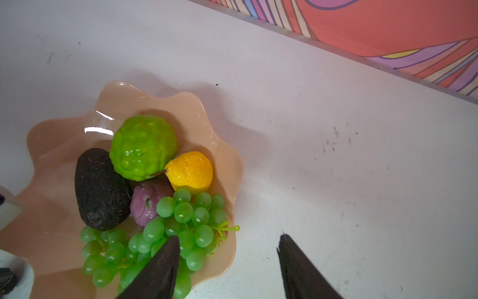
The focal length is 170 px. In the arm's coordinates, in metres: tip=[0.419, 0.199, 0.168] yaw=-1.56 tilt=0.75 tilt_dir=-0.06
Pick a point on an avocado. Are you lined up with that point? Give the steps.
Avocado: at (101, 188)
Going straight down, the gripper lands at: (223, 224)
Offset right in the picture: about -0.134 m
Offset up in the picture: about 0.033 m
Picture right, in the arm's axes = (cos(yaw), sin(yaw)) = (cos(-1.56), sin(-1.56)) = (0.011, -1.000)
Picture up, in the arm's axes = (-sin(yaw), cos(yaw)) = (1.000, 0.011)
Move = offset right * picture right + offset up * picture up = -0.134 * (0.011, -1.000) + 0.033 * (1.000, 0.011) = (0.032, 0.134) m
Target = tip + move = (0.419, 0.199) + (0.032, 0.134) = (0.451, 0.333) m
Length of the move = sqrt(0.032^2 + 0.134^2) = 0.138 m
Lined up (within 0.02 m)? 0.138 >= 0.02, so no
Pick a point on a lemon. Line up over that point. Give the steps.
Lemon: at (190, 169)
Going straight down, the gripper lands at: (223, 224)
Offset right in the picture: about -0.037 m
Offset up in the picture: about 0.053 m
Picture right, in the arm's axes = (cos(yaw), sin(yaw)) = (cos(-1.56), sin(-1.56)) = (0.011, -1.000)
Picture up, in the arm's axes = (-sin(yaw), cos(yaw)) = (1.000, 0.011)
Move = offset right * picture right + offset up * picture up = -0.037 * (0.011, -1.000) + 0.053 * (1.000, 0.011) = (0.053, 0.038) m
Target = tip + move = (0.419, 0.199) + (0.053, 0.038) = (0.472, 0.237) m
Length of the move = sqrt(0.053^2 + 0.038^2) = 0.065 m
Lined up before moving (within 0.02 m)? 0.065 >= 0.02, so no
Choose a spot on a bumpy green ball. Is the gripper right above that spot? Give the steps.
Bumpy green ball: at (143, 147)
Going straight down, the gripper lands at: (223, 224)
Offset right in the picture: about -0.085 m
Offset up in the picture: about 0.072 m
Picture right, in the arm's axes = (cos(yaw), sin(yaw)) = (cos(-1.56), sin(-1.56)) = (0.011, -1.000)
Picture up, in the arm's axes = (-sin(yaw), cos(yaw)) = (1.000, 0.011)
Move = offset right * picture right + offset up * picture up = -0.085 * (0.011, -1.000) + 0.072 * (1.000, 0.011) = (0.071, 0.086) m
Target = tip + move = (0.419, 0.199) + (0.071, 0.086) = (0.490, 0.285) m
Length of the move = sqrt(0.071^2 + 0.086^2) = 0.112 m
Lined up (within 0.02 m)? 0.112 >= 0.02, so no
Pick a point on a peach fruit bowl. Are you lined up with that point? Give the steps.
Peach fruit bowl: at (65, 134)
Going straight down, the gripper lands at: (223, 224)
Offset right in the picture: about -0.191 m
Offset up in the picture: about 0.094 m
Picture right, in the arm's axes = (cos(yaw), sin(yaw)) = (cos(-1.56), sin(-1.56)) = (0.011, -1.000)
Picture up, in the arm's axes = (-sin(yaw), cos(yaw)) = (1.000, 0.011)
Move = offset right * picture right + offset up * picture up = -0.191 * (0.011, -1.000) + 0.094 * (1.000, 0.011) = (0.092, 0.192) m
Target = tip + move = (0.419, 0.199) + (0.092, 0.192) = (0.511, 0.391) m
Length of the move = sqrt(0.092^2 + 0.192^2) = 0.213 m
Lined up (within 0.02 m)? 0.213 >= 0.02, so no
